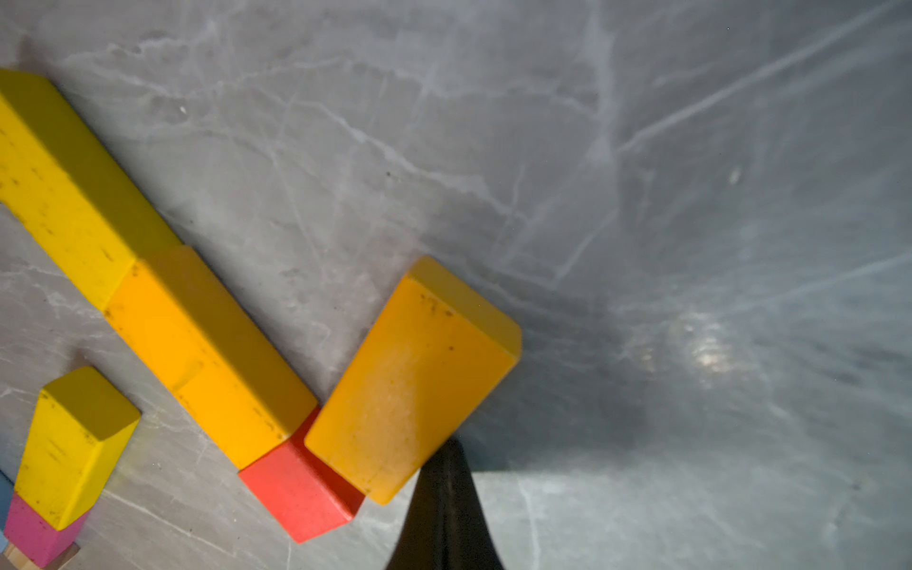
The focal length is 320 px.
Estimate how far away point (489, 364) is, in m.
0.072
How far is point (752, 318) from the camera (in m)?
0.066
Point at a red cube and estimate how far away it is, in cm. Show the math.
Pixel: (302, 491)
Endpoints: (281, 444), (346, 522)
Apparent span = √((346 − 281)² + (522 − 444)²) = 102 px
Real span ≈ 3.0 cm
Distance from the camera = focal length × real span ÷ apparent span = 320 × 3.0 ÷ 102 = 9.4 cm
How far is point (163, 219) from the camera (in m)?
0.099
